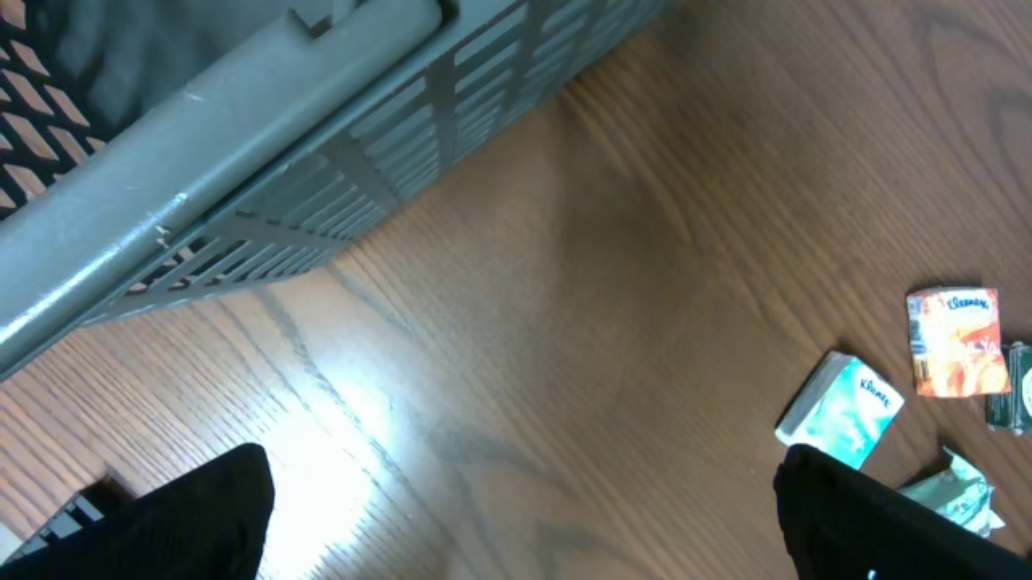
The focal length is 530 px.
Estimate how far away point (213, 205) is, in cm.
8.7
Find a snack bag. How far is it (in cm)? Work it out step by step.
Position in the image: (955, 313)
Edge pixels: (953, 288), (963, 395)
Span in the image = √((963 − 953)² + (395 − 288)²) = 107 px
Actual span ≈ 7.4 cm
Distance = focal length × actual span / span in the image = 530 × 7.4 / 107 = 36.7 cm
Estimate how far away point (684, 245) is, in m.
0.369
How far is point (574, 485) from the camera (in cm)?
36.0
